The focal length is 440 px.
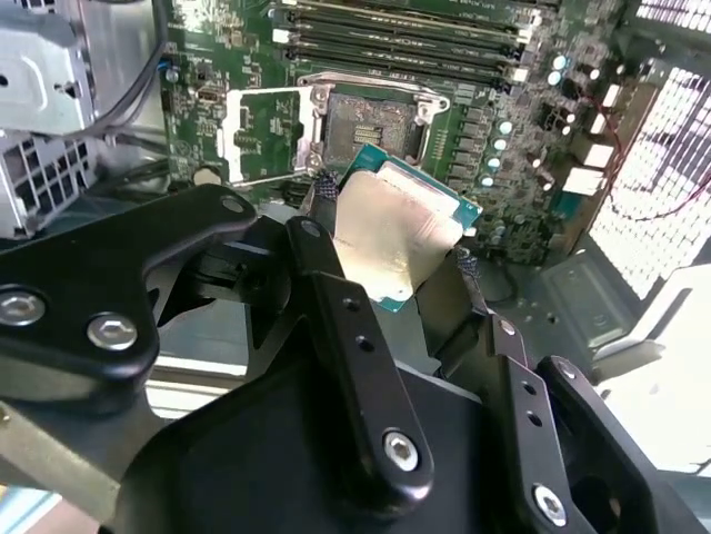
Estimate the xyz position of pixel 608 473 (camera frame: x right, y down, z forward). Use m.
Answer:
(0.052, 0.043, 0.089)

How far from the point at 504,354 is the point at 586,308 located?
0.20m

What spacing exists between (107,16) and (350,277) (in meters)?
0.26

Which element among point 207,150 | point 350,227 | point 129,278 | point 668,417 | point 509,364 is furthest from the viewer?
point 207,150

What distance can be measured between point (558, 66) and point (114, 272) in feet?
0.95

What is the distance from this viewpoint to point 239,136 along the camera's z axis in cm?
31.3

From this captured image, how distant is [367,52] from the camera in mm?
278

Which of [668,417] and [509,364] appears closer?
[509,364]

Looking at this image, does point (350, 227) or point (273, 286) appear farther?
point (350, 227)

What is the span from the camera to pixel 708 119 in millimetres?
219

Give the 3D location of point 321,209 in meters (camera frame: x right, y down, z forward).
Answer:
(-0.009, -0.016, 0.129)

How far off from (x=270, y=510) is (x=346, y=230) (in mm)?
101

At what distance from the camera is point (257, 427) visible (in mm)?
62

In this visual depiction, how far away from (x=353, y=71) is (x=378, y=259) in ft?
0.59

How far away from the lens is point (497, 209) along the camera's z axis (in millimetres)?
342

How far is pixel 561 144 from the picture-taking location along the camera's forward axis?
30.9 cm

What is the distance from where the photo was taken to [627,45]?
27.1 centimetres

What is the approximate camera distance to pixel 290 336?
9.1 cm

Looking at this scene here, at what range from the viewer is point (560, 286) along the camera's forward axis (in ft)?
0.98

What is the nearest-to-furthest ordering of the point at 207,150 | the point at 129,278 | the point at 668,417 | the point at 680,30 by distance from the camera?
the point at 129,278
the point at 680,30
the point at 668,417
the point at 207,150

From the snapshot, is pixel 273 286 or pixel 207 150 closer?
pixel 273 286

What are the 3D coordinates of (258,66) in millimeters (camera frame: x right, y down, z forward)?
(-62, -129, 286)

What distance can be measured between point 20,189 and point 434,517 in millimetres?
302
